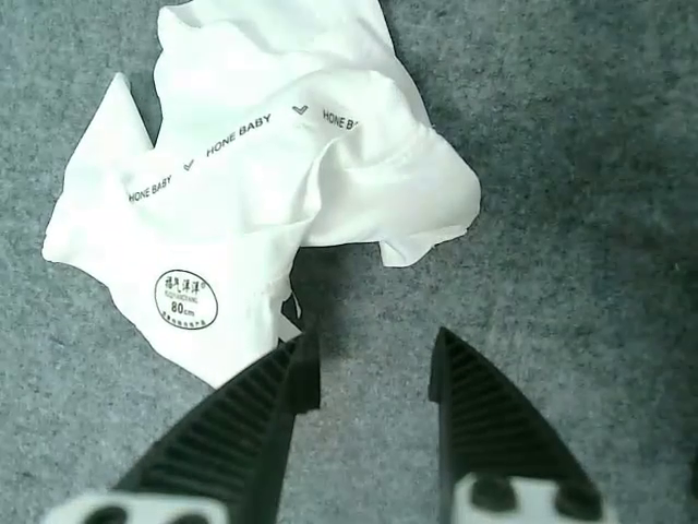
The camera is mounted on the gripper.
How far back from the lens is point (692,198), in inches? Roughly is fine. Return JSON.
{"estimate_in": 9}
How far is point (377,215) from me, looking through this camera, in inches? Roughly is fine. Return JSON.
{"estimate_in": 8}
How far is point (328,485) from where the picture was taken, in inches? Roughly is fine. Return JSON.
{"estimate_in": 10}
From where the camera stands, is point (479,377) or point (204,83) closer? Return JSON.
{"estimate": "point (479,377)"}
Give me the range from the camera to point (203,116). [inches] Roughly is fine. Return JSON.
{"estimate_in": 8}
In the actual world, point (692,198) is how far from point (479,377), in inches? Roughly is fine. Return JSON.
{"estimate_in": 7}
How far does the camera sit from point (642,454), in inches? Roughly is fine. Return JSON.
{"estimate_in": 9}
